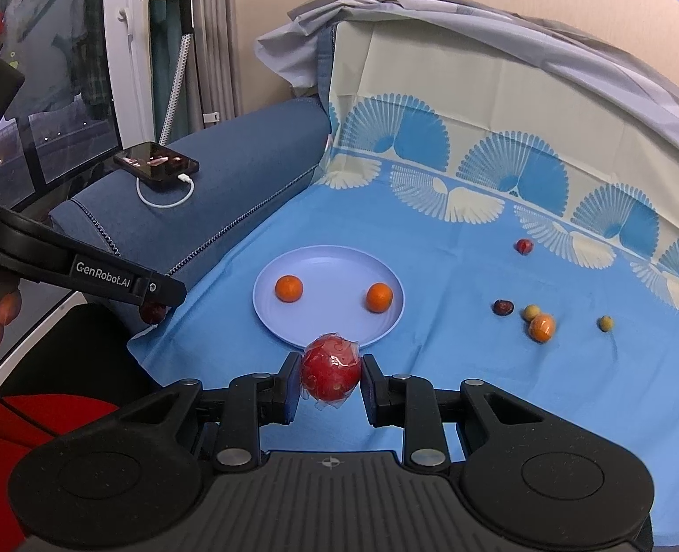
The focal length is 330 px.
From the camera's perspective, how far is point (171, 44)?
2.249 ft

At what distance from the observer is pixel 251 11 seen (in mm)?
830

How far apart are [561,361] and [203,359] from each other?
18.40 inches

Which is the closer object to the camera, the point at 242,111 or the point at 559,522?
the point at 559,522

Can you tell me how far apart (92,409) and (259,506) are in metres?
0.342

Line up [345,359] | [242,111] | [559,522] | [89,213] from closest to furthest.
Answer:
[559,522]
[345,359]
[89,213]
[242,111]

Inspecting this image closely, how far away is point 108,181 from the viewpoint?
0.372 m

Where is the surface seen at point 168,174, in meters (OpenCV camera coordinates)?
(-0.224, -0.135, 0.379)

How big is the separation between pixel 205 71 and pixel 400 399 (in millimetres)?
1045

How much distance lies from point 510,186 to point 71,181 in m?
2.595

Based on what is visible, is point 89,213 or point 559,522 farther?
point 89,213

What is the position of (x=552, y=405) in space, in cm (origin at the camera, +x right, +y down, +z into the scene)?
(26.0, 15.5, 31.7)

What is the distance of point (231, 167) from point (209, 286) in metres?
0.192

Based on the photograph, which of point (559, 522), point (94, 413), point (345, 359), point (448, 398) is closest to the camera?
point (559, 522)

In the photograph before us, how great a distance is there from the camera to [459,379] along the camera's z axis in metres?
0.351

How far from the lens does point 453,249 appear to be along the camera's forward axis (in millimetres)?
554

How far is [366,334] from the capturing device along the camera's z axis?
0.398 metres

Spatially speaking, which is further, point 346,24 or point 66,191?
point 66,191

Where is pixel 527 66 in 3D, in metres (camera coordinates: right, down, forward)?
(0.409, -0.456, 0.523)

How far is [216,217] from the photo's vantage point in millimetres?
471

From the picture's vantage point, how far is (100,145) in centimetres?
179.7

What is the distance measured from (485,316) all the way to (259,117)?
58.0 centimetres

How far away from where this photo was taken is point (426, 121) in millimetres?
674
